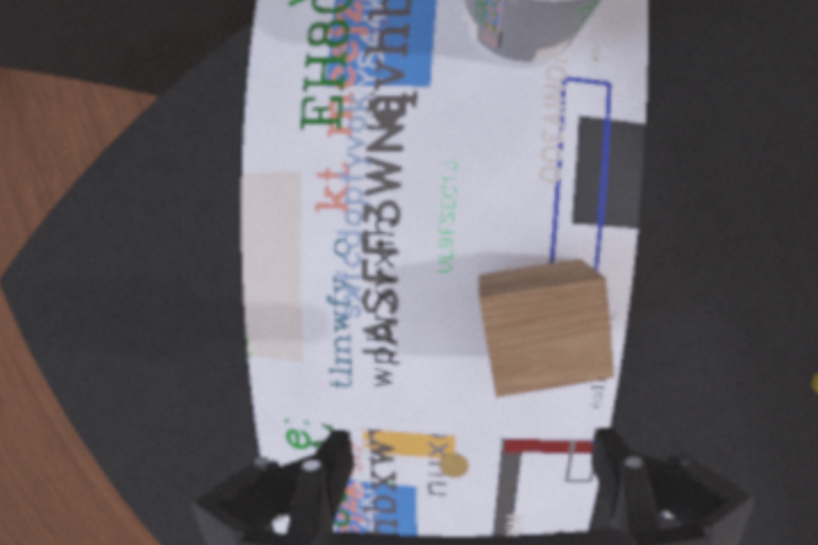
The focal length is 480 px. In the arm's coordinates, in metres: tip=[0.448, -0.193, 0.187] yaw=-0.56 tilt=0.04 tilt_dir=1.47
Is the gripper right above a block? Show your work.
Block: pixel (546, 328)
Spot straight below the gripper: (475, 331)
Error right in the picture ≈ 0.032 m
Error up in the picture ≈ 0.018 m
Picture right, in the arm's axes = (cos(yaw), sin(yaw)) = (cos(-0.56), sin(-0.56)) = (0.847, -0.531)
Picture up, in the arm's axes = (-sin(yaw), cos(yaw)) = (0.531, 0.847)
Move = error right × picture right + error up × picture up = 0.032 × (0.847, -0.531) + 0.018 × (0.531, 0.847) = (0.037, -0.002) m
Goal = tip + move = (0.448, -0.193) + (0.037, -0.002) = (0.485, -0.195) m
Distance to move = √(0.037² + (-0.002)²) = 0.037 m
Lined up (within 0.02 m)? 0.037 ≥ 0.02, so no
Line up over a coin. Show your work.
Coin: pixel (453, 464)
Spot straight below the gripper: (475, 331)
Error right in the picture ≈ -0.014 m
Error up in the picture ≈ -0.088 m
Picture right, in the arm's axes = (cos(yaw), sin(yaw)) = (cos(-0.56), sin(-0.56)) = (0.847, -0.531)
Picture up, in the arm's axes = (-sin(yaw), cos(yaw)) = (0.531, 0.847)
Move = error right × picture right + error up × picture up = -0.014 × (0.847, -0.531) + (-0.088) × (0.531, 0.847) = (-0.059, -0.067) m
Goal = tip + move = (0.448, -0.193) + (-0.059, -0.067) = (0.389, -0.260) m
Distance to move = √((-0.059)² + (-0.067)²) = 0.089 m
Lined up before the move (within 0.02 m)? 0.089 ≥ 0.02, so no
